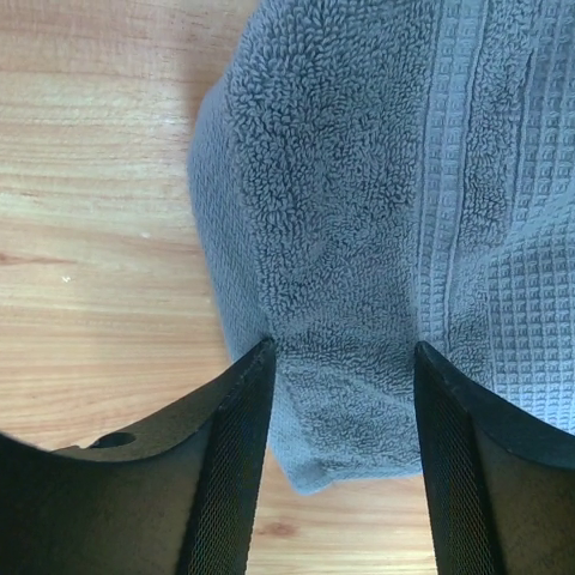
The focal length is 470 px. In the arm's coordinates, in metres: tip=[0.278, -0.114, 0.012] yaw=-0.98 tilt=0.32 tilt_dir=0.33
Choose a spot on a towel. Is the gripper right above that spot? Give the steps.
Towel: pixel (480, 179)
Spot straight below the gripper: (343, 354)
Error right in the picture ≈ 0.034 m
Error up in the picture ≈ 0.058 m
Picture right, in the arm's axes = (cos(yaw), sin(yaw)) = (cos(-0.98), sin(-0.98)) = (0.557, -0.830)
Picture up, in the arm's axes = (-sin(yaw), cos(yaw)) = (0.830, 0.557)
Move = error right × picture right + error up × picture up = 0.034 × (0.557, -0.830) + 0.058 × (0.830, 0.557) = (0.067, 0.004) m
Goal = tip + move = (0.278, -0.114) + (0.067, 0.004) = (0.345, -0.110) m
Distance to move = √(0.067² + 0.004²) = 0.067 m
Lined up (within 0.02 m)? 0.067 ≥ 0.02, so no
